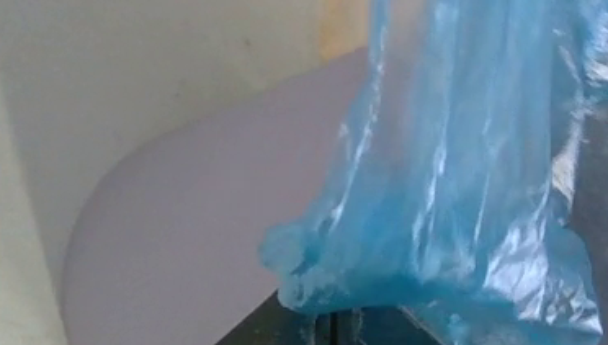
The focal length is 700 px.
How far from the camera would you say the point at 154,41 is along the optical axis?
42.2 centimetres

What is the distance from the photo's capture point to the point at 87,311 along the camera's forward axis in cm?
37.4

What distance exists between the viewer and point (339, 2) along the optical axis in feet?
1.294

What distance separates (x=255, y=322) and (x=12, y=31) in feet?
1.069

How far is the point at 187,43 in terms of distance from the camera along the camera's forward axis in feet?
1.427

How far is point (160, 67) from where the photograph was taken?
42.4cm

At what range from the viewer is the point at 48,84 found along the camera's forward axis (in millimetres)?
382

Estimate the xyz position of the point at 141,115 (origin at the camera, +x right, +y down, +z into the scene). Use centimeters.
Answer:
(-9.4, -3.3, 41.3)

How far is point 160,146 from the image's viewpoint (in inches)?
15.64

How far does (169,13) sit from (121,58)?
0.043 meters

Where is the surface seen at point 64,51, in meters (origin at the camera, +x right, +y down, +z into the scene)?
(-0.130, -0.066, 0.389)

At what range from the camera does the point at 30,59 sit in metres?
0.378

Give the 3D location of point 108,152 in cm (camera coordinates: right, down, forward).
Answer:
(-10.9, -1.1, 40.0)

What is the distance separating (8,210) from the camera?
1.202ft
